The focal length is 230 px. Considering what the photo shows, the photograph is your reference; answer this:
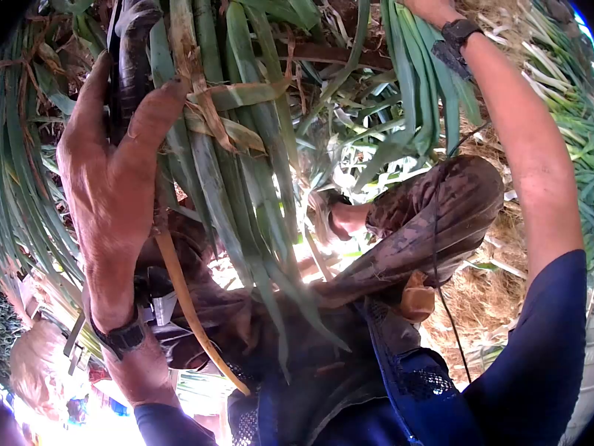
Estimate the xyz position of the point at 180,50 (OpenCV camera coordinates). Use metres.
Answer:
(-0.145, -0.214, 0.193)

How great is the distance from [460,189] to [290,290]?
322 millimetres

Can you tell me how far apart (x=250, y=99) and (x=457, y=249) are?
1.301 ft

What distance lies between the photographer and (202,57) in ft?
0.677

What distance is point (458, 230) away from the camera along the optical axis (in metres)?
0.313

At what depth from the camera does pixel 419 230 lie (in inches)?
13.61

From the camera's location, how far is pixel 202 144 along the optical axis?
246 millimetres

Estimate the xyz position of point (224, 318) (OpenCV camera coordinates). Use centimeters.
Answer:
(-9.7, 12.7, 27.6)

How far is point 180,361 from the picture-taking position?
0.256 m

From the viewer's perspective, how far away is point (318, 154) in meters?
0.591

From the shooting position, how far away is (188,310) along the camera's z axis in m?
0.178

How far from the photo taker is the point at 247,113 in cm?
25.3

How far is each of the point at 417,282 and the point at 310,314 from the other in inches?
6.77

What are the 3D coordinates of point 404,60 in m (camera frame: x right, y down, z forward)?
(0.184, -0.283, 0.288)

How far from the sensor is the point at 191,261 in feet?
1.089

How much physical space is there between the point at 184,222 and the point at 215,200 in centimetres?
18.0
